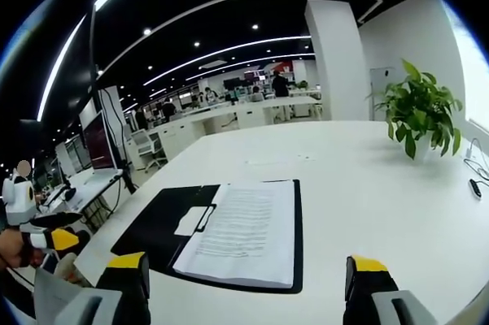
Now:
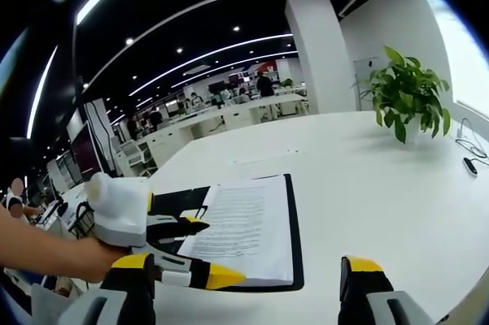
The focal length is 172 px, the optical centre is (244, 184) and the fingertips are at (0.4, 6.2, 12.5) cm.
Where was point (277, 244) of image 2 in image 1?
[281, 249]
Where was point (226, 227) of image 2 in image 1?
[233, 228]
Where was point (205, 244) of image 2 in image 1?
[211, 243]
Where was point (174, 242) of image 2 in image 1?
[181, 238]
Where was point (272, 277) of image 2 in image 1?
[273, 279]
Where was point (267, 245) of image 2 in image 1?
[271, 249]
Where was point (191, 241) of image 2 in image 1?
[198, 238]
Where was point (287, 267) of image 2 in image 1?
[288, 271]
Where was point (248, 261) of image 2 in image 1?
[252, 262]
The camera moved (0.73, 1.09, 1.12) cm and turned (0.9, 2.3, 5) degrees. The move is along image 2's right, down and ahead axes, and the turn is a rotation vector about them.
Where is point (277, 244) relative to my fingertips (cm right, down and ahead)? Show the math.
Match in image 1: (281, 249)
Lens distortion: small
Corrected for the turn = (281, 249) rotated by (-0.9, -2.3, -5) degrees = (280, 248)
Disparity in y = 248 − 244 = 4 px, too small to triangulate
Estimated depth ≈ 26.4 cm
Right of the camera ≈ 5.5 cm
Down from the camera ≈ 9.8 cm
Offset = (right, down, depth) − fingertips = (5.5, 9.8, 26.4) − (0.4, 6.2, 12.5) = (5.1, 3.6, 13.9) cm
Is that point where the fingertips would close? no
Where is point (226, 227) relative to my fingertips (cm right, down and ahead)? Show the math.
Match in image 1: (233, 228)
Lens distortion: small
Corrected for the turn = (233, 228) rotated by (-0.9, -2.3, -5) degrees = (230, 232)
Disparity in y = 232 − 227 = 5 px, too small to triangulate
Estimated depth ≈ 33.2 cm
Right of the camera ≈ -3.5 cm
Down from the camera ≈ 8.5 cm
Offset = (right, down, depth) − fingertips = (-3.5, 8.5, 33.2) − (0.4, 6.2, 12.5) = (-3.9, 2.3, 20.7) cm
Is that point where the fingertips would close? no
